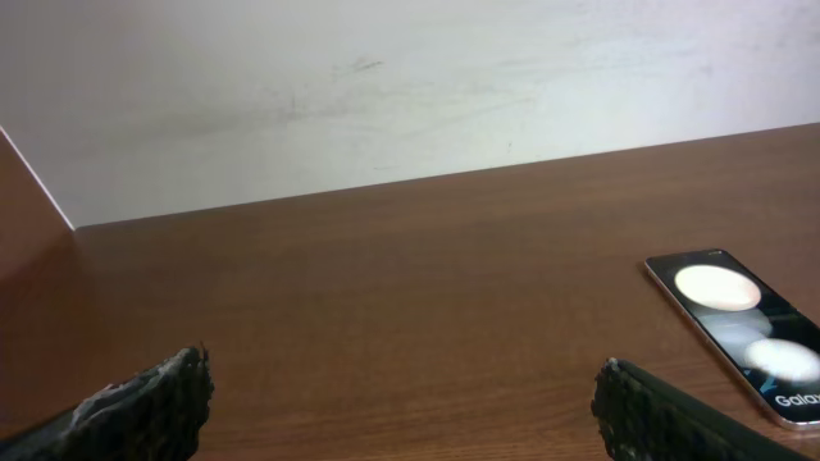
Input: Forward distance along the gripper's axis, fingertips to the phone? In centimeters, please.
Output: 15.3
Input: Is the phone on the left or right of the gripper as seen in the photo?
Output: right
